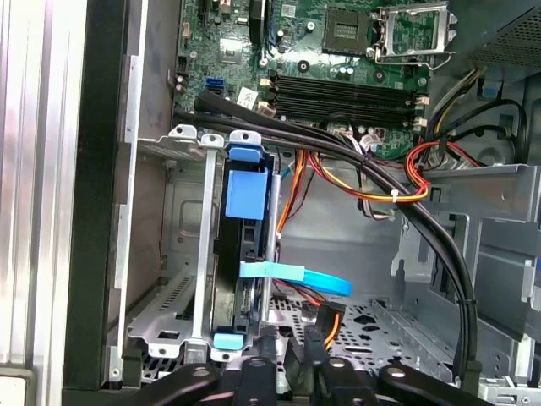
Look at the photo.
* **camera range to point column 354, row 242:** 0.354 metres.
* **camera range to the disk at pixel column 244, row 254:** 0.193 metres.
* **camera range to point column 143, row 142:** 0.190 metres.
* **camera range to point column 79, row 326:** 0.169 metres.
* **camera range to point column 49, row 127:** 0.333 metres.
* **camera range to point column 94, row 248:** 0.167 metres.
